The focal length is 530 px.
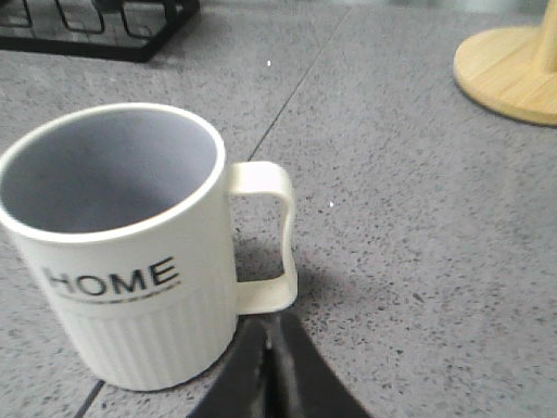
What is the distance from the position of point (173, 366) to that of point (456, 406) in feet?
0.380

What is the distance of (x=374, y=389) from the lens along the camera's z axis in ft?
0.739

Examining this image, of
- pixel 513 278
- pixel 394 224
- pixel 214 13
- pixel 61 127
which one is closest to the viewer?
pixel 61 127

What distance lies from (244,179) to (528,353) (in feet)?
0.481

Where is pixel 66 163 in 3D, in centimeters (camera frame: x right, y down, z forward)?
(-8.3, -1.8, 20.8)

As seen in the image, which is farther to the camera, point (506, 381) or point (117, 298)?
point (506, 381)

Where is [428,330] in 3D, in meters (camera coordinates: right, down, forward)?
(0.068, 0.055, 0.246)

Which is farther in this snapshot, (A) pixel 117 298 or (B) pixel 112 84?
(B) pixel 112 84

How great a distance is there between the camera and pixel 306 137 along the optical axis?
36.8 cm

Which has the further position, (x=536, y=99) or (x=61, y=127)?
(x=536, y=99)

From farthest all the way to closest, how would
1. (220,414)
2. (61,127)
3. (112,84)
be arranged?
(112,84), (61,127), (220,414)

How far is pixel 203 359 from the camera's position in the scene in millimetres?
226

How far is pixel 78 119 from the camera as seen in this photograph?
20.8cm

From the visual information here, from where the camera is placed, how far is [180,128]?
208mm

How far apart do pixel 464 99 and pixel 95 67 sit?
302 millimetres

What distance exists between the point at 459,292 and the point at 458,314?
1.3cm

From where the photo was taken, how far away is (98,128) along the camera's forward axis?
0.691ft

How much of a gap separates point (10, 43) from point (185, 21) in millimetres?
160

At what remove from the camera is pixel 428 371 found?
231 millimetres

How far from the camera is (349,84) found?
0.421m

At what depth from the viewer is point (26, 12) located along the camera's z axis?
0.525m

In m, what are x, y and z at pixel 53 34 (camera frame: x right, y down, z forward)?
(-0.211, -0.164, 0.503)

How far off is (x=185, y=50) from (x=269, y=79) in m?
0.096
